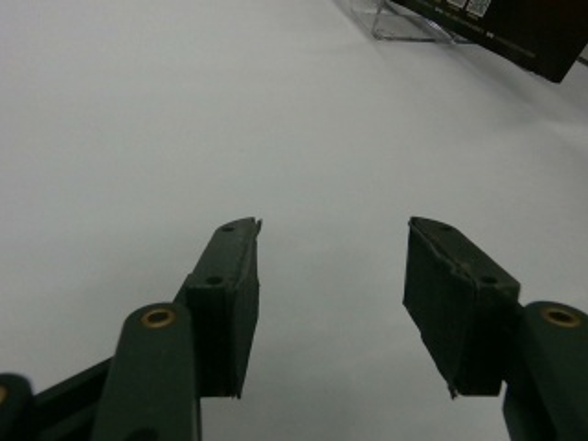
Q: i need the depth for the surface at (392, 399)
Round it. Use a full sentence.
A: From the viewpoint of this photo, the surface at (392, 399) is 12 centimetres away.
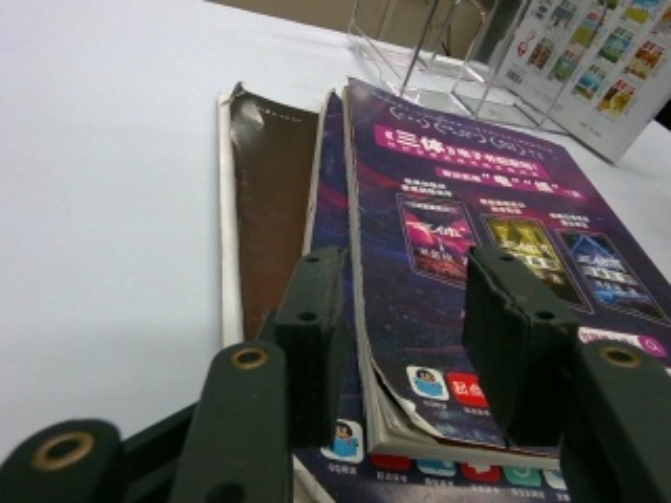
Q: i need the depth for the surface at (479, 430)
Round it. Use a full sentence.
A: From the viewpoint of this photo, the surface at (479, 430) is 13 centimetres away.
